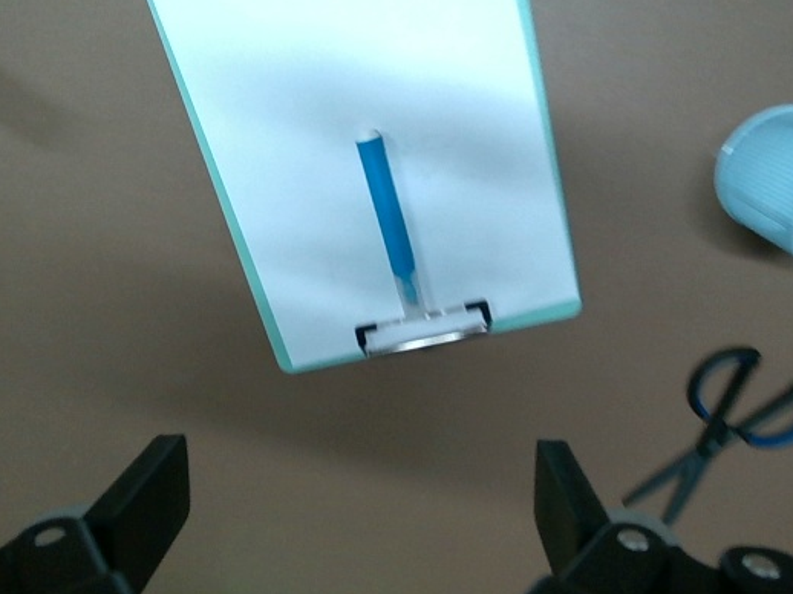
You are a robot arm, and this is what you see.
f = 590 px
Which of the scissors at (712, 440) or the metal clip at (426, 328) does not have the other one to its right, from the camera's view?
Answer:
the scissors
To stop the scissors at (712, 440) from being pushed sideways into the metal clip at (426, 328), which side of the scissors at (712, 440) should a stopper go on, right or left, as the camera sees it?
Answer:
left
